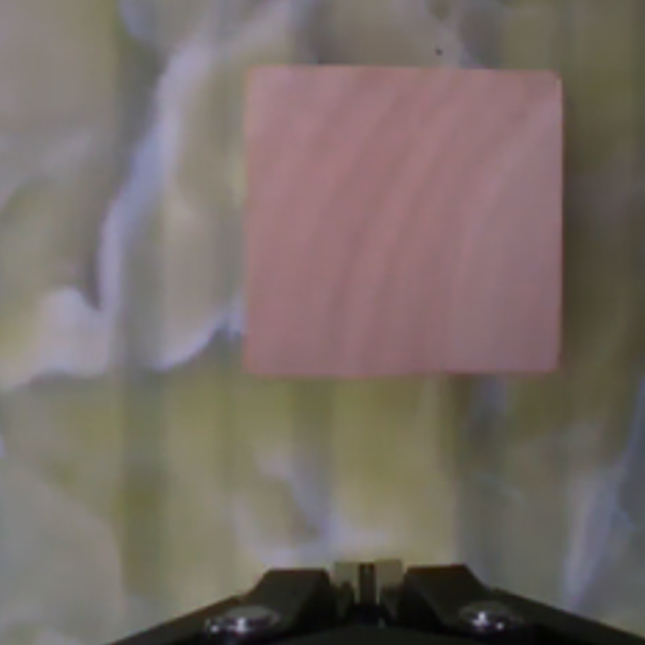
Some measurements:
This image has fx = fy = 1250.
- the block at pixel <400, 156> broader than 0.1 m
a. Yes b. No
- b
